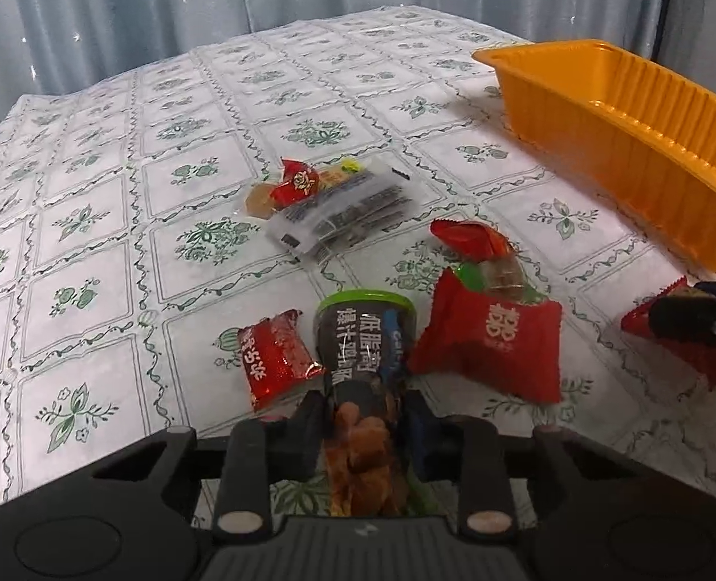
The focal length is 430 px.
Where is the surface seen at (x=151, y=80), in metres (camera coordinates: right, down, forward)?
(-0.290, -0.297, 0.497)

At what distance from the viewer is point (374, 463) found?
12.1 cm

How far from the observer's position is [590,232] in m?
0.240

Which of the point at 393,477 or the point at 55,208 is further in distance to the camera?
the point at 55,208

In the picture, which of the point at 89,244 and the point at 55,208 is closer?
the point at 89,244

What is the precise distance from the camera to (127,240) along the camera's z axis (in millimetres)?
259

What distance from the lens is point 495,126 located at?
335 mm

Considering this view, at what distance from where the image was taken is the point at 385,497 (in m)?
0.116

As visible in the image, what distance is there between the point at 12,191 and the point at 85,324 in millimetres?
267

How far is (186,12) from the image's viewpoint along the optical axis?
0.564 m

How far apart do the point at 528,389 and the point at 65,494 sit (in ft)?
0.545

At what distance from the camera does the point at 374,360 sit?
0.520ft

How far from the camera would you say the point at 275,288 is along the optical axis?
223 mm

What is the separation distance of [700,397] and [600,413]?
6.4 centimetres

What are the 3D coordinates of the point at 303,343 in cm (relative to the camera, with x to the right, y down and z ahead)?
(-2.4, 2.3, 18.2)

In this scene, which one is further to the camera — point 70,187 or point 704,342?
point 70,187

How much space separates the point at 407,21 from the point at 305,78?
30.4 centimetres

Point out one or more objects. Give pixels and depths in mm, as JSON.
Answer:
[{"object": "dark green-rimmed snack packet", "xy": [362, 359], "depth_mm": 159}]
